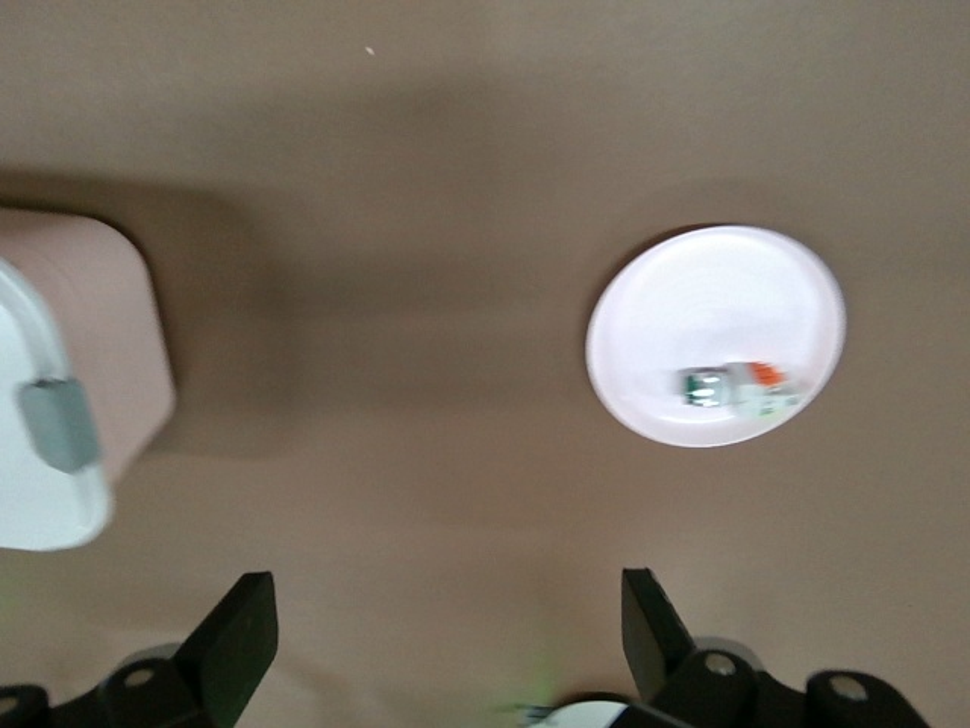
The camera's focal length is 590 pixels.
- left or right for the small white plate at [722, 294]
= right
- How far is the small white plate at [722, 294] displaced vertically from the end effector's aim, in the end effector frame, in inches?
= 3.2 up
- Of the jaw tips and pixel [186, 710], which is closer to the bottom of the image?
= Pixel [186, 710].
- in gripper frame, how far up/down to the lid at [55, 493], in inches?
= 2.1 down
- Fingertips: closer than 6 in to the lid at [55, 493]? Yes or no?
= No.
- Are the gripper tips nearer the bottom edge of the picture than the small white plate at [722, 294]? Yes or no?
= Yes.
